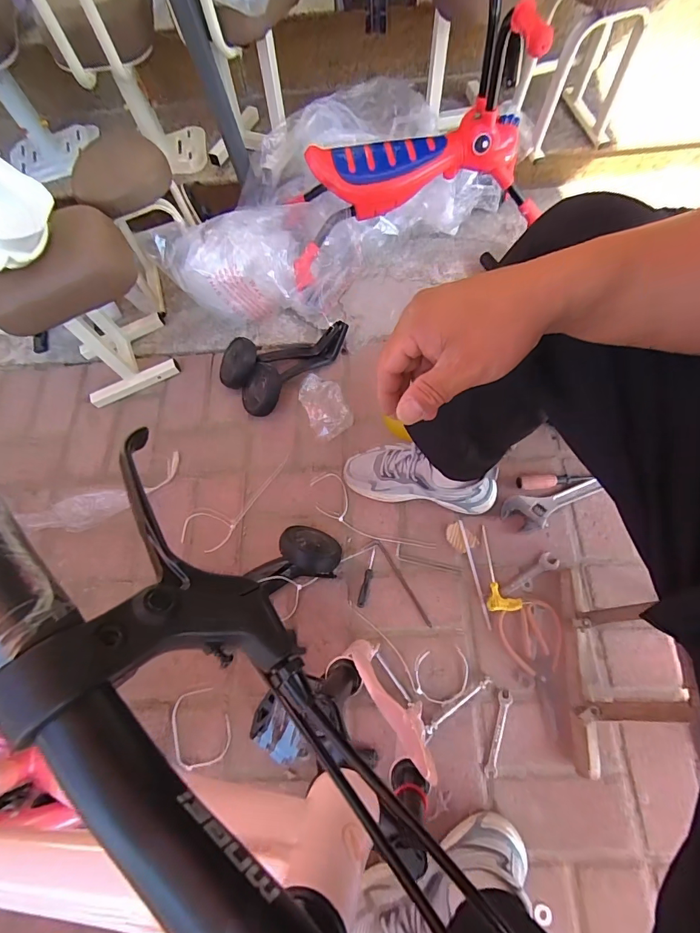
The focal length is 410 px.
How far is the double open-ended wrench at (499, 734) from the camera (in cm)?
63.0
